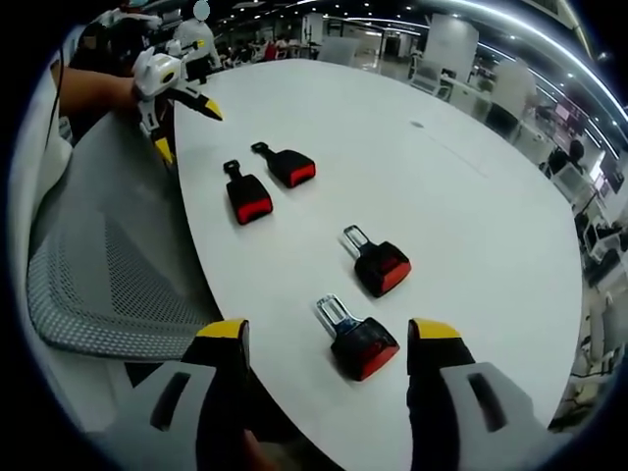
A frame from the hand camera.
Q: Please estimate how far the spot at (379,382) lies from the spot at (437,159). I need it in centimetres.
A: Close to 48.6 centimetres.
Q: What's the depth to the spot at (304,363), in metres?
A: The spot at (304,363) sits about 0.174 metres away.
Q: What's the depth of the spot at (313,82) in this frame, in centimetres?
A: Maybe 68.7 centimetres.
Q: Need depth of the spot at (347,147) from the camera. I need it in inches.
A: Roughly 16.2 inches from the viewpoint.
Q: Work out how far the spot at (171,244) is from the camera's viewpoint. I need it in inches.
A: Depth: 9.5 inches.
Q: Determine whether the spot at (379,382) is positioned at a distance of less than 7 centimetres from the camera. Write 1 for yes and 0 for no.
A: 0
